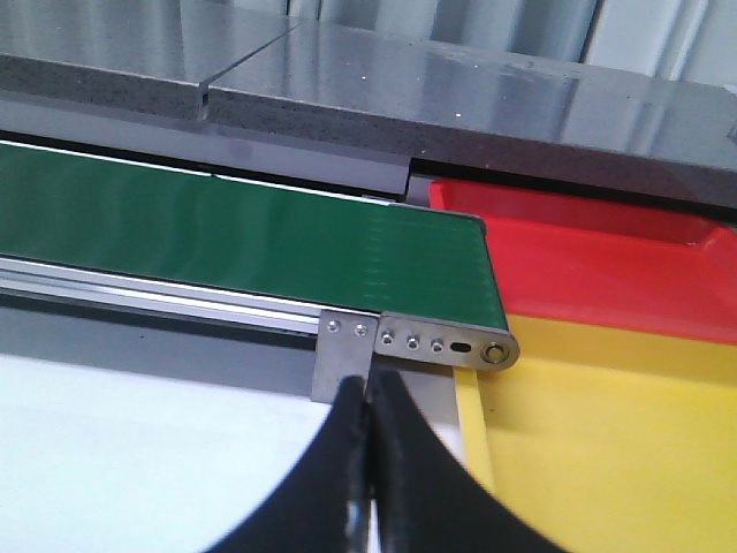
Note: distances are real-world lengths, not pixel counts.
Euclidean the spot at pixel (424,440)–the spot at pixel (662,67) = 132.1 cm
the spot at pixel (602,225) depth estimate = 62.4 cm
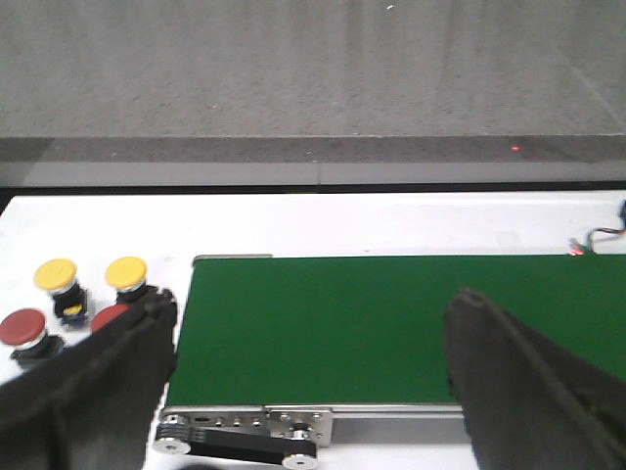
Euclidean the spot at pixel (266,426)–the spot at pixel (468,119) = 43.2 cm
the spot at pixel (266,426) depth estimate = 37.8 cm
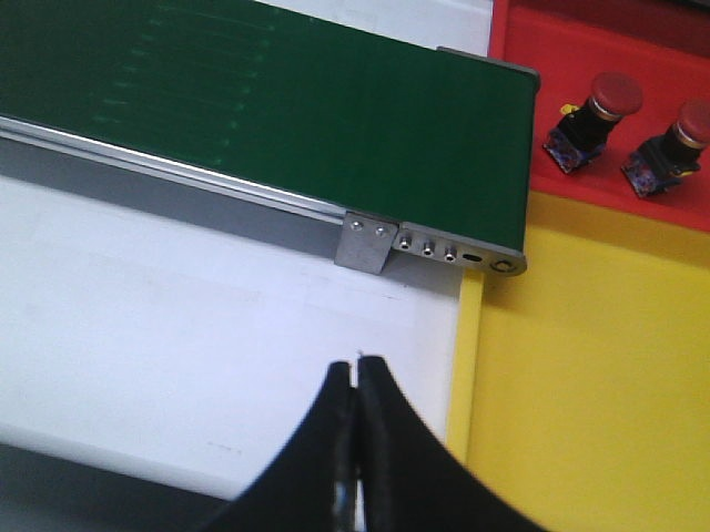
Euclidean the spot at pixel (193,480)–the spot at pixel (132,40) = 27.7 cm
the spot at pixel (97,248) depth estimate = 36.6 cm
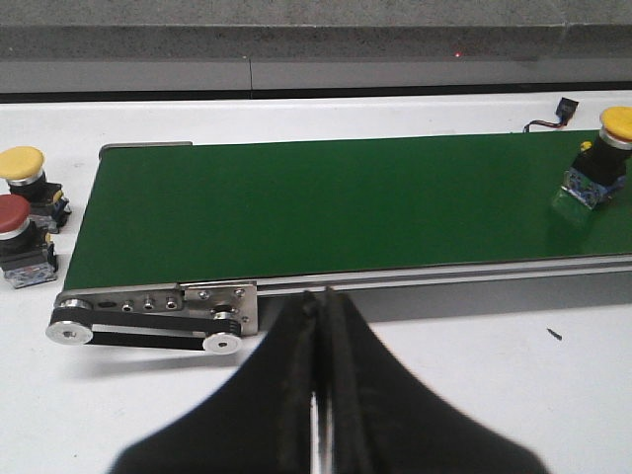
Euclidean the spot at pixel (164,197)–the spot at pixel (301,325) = 32.3 cm
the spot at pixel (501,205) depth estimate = 39.5 cm
